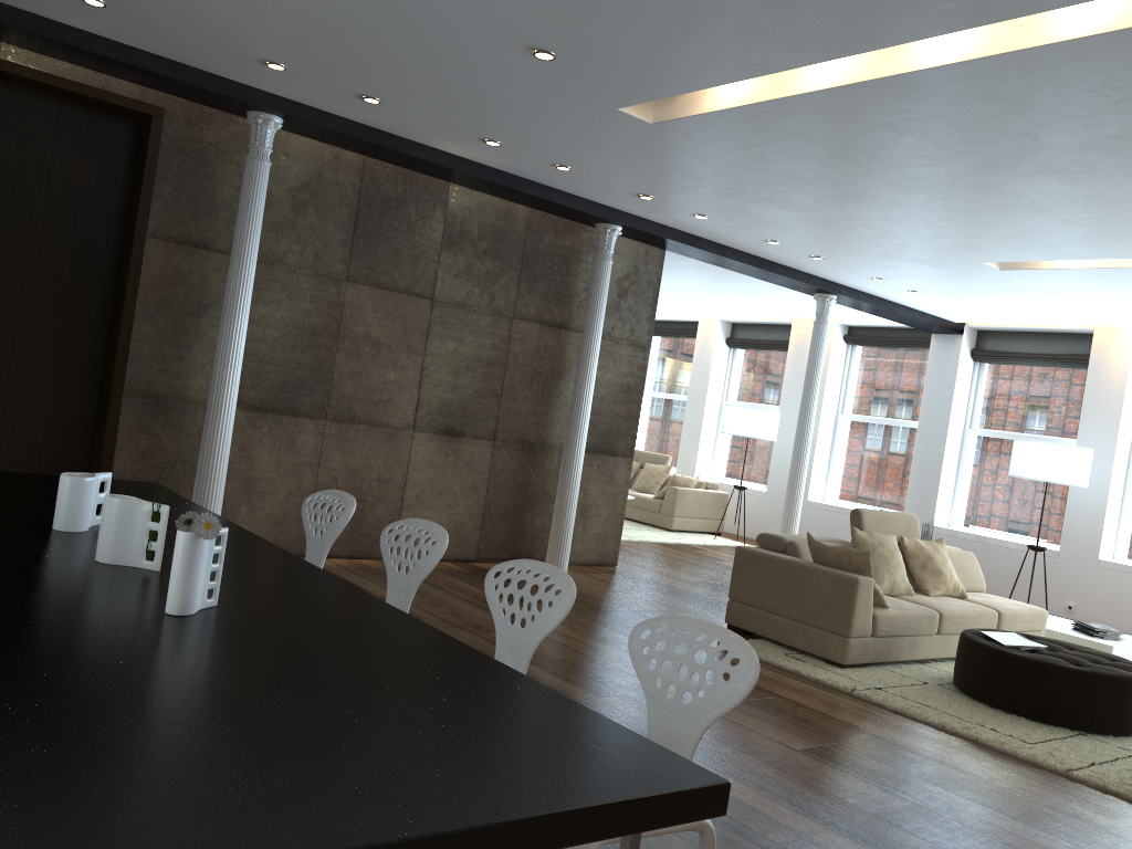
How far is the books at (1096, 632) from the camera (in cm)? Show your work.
Edges: (1071, 627), (1121, 635)
Physical size ≈ 40.8 cm
Size in the image = √((1121 - 1071)² + (635 - 627)²) = 51 px
Focal length ≈ 980 px
Distance from the camera = focal length × physical size / size in the image = 980 × 40.8 / 51 = 784.0 cm
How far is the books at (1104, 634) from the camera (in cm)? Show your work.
Edges: (1090, 635), (1119, 637)
Physical size ≈ 23.5 cm
Size in the image = √((1119 - 1090)² + (637 - 635)²) = 29 px
Distance from the camera = focal length × physical size / size in the image = 980 × 23.5 / 29 = 794.1 cm
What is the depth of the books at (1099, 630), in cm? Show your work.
Edges: (1071, 625), (1120, 635)
Physical size ≈ 40.4 cm
Size in the image = √((1120 - 1071)² + (635 - 625)²) = 50 px
Distance from the camera = focal length × physical size / size in the image = 980 × 40.4 / 50 = 791.8 cm
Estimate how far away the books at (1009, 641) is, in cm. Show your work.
Edges: (981, 634), (1046, 646)
Physical size ≈ 38.8 cm
Size in the image = √((1046 - 981)² + (646 - 634)²) = 66 px
Distance from the camera = focal length × physical size / size in the image = 980 × 38.8 / 66 = 576.1 cm
